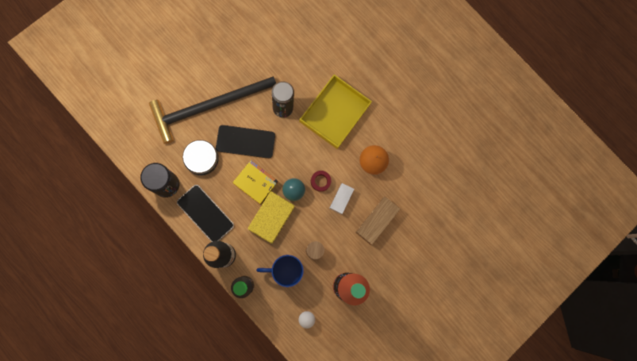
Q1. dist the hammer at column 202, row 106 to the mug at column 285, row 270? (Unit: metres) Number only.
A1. 0.46

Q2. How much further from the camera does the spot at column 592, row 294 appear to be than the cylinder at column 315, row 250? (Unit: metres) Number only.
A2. 0.53

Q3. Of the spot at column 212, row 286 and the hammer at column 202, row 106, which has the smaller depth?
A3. hammer at column 202, row 106

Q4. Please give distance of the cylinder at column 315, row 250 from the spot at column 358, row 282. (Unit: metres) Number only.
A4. 0.17

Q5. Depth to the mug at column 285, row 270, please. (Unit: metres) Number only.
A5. 1.28

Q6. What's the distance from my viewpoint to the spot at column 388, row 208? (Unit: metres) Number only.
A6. 1.30

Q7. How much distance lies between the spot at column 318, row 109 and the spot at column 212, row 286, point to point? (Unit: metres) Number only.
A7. 0.91

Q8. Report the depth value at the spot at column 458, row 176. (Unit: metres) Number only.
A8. 1.36

